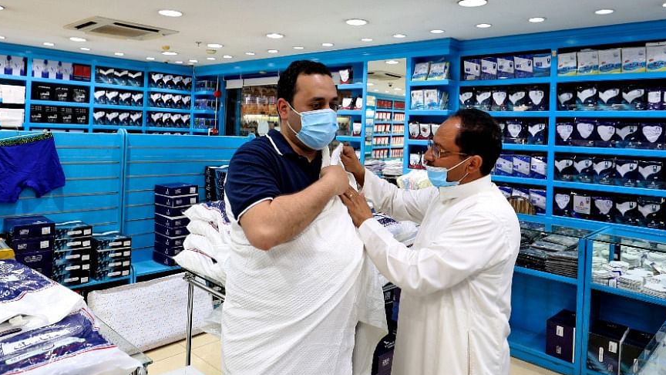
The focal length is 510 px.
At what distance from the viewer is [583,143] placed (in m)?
5.21

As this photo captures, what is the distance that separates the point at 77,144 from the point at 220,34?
7.67ft

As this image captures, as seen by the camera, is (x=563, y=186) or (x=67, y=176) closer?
(x=67, y=176)

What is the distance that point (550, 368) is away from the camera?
13.0 feet

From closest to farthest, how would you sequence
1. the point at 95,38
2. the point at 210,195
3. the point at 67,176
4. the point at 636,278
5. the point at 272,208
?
1. the point at 272,208
2. the point at 636,278
3. the point at 67,176
4. the point at 210,195
5. the point at 95,38

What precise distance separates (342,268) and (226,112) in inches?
330

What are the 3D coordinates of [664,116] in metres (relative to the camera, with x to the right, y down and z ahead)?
(3.01, -0.65, 4.69)

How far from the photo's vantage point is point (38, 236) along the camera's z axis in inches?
156

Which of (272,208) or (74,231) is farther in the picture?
(74,231)

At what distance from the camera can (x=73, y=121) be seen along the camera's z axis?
332 inches

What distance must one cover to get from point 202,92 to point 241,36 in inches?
149

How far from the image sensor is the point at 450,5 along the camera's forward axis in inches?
166

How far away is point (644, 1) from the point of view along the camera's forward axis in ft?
12.9

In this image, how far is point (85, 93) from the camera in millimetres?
8555

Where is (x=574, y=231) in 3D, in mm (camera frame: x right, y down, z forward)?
(1990, 359, 4236)

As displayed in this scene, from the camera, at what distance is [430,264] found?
1.72m

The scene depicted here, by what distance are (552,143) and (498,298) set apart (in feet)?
13.1

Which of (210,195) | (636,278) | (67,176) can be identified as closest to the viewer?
(636,278)

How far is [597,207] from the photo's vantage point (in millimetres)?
5141

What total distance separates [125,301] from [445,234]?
2911 mm

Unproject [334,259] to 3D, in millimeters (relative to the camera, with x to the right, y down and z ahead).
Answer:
(5, 222, 1579)

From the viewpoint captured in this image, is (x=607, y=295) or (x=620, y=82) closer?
(x=607, y=295)

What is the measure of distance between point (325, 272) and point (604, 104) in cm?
458
